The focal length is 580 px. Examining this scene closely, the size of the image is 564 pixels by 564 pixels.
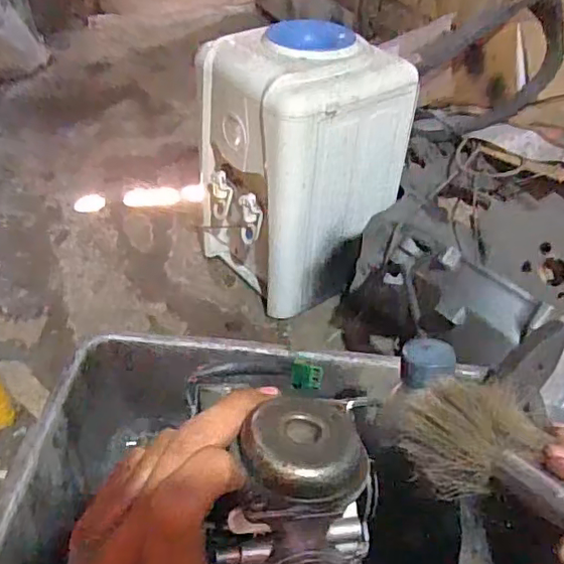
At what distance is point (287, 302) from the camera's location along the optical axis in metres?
1.153

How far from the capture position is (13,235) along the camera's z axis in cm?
132.8

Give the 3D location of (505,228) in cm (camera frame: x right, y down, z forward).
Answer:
(40.8, -9.9, 106.7)

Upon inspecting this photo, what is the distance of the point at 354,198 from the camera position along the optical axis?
109.3 cm

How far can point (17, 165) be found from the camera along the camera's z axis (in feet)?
5.185

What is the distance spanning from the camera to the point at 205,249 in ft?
4.298

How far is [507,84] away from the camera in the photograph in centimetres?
117.8

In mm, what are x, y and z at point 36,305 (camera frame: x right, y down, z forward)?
(-497, 48, 1181)

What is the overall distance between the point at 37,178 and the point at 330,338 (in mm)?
903

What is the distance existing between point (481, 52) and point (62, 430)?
3.648 feet

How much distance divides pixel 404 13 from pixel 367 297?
4.069 feet

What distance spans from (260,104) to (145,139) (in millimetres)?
865

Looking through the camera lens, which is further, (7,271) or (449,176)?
(7,271)

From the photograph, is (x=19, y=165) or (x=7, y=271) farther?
(x=19, y=165)

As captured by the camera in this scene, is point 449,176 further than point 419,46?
No

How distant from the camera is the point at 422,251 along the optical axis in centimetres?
76.3

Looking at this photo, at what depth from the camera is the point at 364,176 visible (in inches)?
42.36

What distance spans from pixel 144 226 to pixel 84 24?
50.39 inches

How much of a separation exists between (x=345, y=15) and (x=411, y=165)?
113.0 cm

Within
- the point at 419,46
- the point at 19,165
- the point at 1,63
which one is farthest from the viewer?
the point at 1,63

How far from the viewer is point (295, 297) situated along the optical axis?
1154mm

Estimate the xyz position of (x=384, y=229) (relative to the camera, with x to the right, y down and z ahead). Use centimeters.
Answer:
(20.1, -10.4, 114.6)

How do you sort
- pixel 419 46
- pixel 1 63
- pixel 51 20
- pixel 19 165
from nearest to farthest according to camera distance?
pixel 419 46 < pixel 19 165 < pixel 1 63 < pixel 51 20
